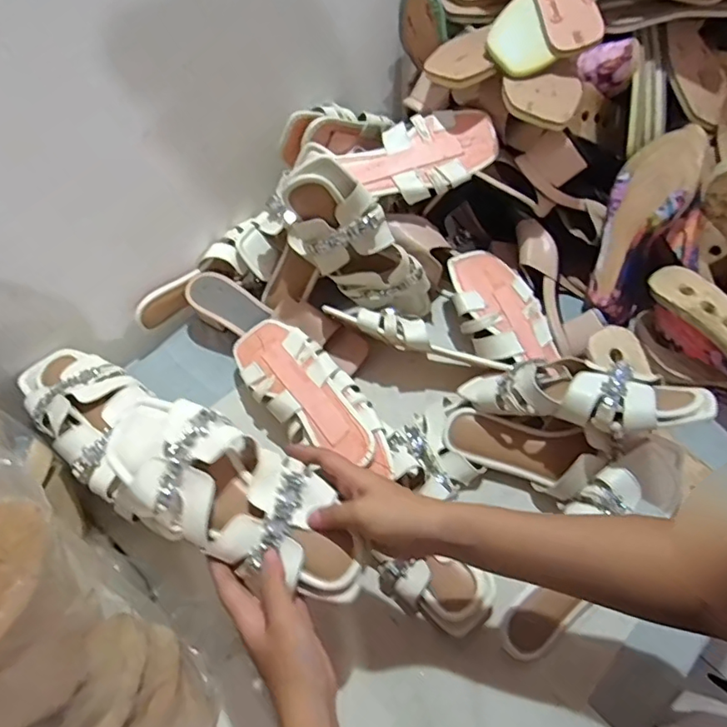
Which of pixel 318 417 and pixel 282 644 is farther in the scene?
pixel 318 417

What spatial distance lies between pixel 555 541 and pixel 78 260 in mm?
536

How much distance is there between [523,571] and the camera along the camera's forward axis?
408 millimetres

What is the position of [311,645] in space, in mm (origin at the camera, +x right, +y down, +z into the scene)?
(-37, 198, 387)

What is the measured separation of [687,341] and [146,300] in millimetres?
639

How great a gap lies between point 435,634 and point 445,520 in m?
0.193

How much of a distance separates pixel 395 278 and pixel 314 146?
180 mm

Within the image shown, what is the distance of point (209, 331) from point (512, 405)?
1.360 ft

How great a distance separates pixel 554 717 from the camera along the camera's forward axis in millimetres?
486

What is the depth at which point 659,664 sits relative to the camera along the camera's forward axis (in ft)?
1.648

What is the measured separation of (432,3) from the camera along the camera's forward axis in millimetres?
644

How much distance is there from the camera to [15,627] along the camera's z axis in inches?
12.30

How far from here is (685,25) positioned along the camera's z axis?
658mm

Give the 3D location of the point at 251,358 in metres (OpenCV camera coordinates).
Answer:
(-0.132, -0.006, 0.652)

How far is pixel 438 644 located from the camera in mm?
531

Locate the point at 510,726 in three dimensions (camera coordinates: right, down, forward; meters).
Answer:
(0.131, 0.324, 0.489)

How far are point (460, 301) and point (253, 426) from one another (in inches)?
11.53

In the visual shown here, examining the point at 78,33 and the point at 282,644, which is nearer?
the point at 282,644

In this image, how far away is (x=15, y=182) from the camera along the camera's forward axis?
0.497 metres

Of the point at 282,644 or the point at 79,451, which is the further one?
the point at 79,451

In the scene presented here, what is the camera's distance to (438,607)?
0.523m

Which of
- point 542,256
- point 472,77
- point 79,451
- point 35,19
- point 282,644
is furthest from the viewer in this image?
point 542,256

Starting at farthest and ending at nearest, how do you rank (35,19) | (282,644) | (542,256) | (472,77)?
1. (542,256)
2. (472,77)
3. (35,19)
4. (282,644)
